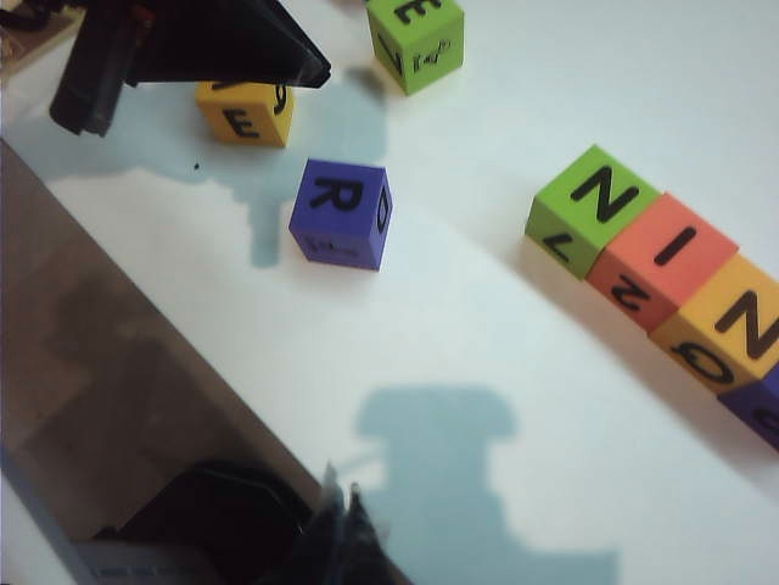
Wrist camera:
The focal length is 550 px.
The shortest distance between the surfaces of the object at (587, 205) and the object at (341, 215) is 0.088 metres.
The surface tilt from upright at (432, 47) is 2°.
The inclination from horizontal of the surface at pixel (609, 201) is 1°.
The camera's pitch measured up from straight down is 21°.
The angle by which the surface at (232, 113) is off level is 90°.
